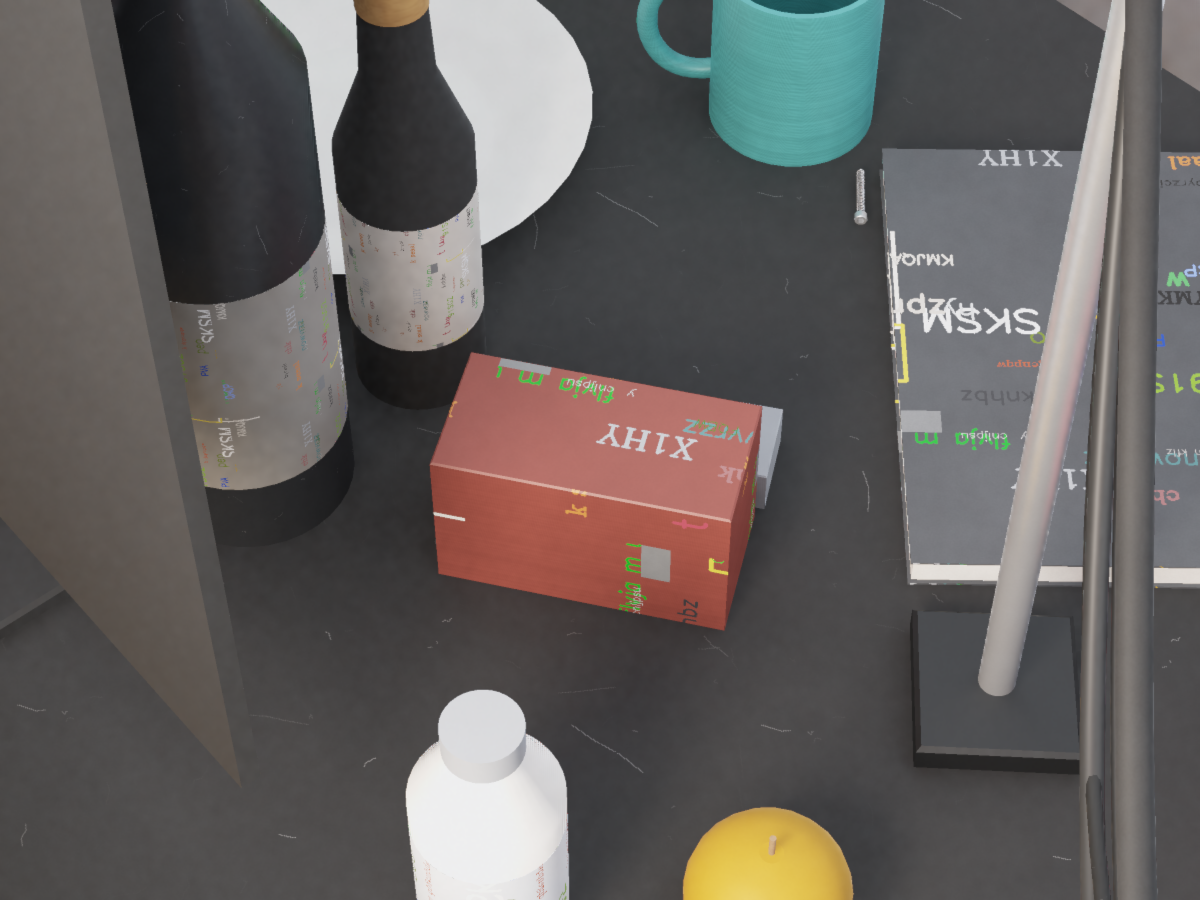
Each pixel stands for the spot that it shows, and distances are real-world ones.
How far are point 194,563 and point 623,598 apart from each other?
0.322 metres

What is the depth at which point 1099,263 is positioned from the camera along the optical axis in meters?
0.854

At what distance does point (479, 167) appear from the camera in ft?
4.129

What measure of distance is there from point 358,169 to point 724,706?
0.267 m

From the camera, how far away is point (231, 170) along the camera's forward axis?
0.947 meters

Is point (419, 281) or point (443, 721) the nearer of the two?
point (443, 721)

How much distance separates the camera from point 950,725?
1042 mm

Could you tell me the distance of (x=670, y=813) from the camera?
3.391ft

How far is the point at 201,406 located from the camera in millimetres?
1046

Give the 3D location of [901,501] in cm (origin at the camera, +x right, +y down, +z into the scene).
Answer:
(13.2, 2.3, 113.3)

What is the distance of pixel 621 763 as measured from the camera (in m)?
1.048

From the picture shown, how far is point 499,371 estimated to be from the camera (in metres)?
1.081

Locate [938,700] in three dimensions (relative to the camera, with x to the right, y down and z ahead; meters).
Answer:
(0.137, 0.101, 1.050)

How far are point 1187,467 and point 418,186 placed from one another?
0.355m

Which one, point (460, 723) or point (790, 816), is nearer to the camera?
point (460, 723)

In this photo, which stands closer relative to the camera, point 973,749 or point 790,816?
point 790,816

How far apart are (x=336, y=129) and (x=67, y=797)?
0.962 feet

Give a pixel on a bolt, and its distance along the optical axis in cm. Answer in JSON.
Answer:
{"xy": [860, 212], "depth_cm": 123.6}
